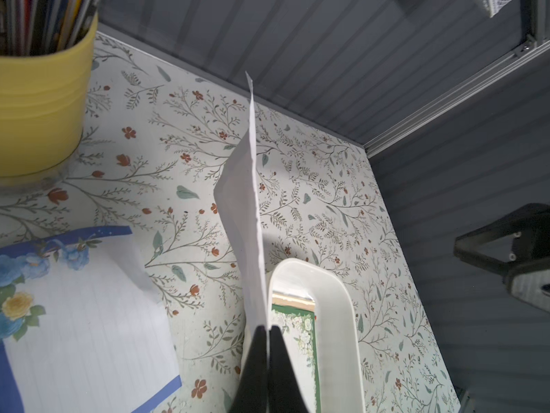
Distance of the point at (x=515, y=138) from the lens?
23.7 in.
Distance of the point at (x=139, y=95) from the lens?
12.3 in.
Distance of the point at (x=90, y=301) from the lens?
8.0 in.
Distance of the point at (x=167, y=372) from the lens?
8.8 in.
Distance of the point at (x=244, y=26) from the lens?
15.4 in.
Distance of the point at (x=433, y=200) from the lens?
28.4 in.
